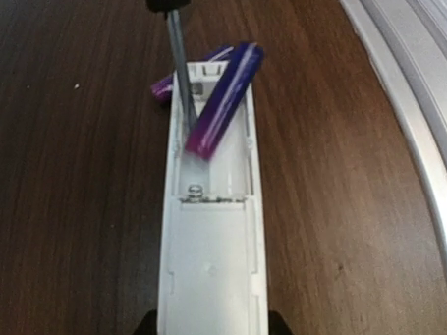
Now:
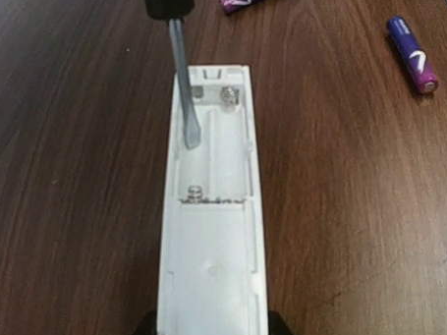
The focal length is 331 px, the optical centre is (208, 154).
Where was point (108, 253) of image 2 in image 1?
[20, 293]
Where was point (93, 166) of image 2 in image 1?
[1, 208]
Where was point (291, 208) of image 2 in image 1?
hidden
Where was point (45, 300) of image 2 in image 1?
out of view
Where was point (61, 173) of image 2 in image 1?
out of view
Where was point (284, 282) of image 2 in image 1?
hidden
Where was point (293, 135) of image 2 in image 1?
hidden
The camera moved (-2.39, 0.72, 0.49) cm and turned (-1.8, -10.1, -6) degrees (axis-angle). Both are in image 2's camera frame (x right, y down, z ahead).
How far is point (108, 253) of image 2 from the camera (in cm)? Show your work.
Same point in image 1: (20, 293)
Lens distortion: too large to triangulate
Depth: about 13.0 cm
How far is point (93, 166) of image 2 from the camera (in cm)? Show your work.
Same point in image 1: (1, 208)
Lens distortion: too large to triangulate
Depth: about 15.7 cm
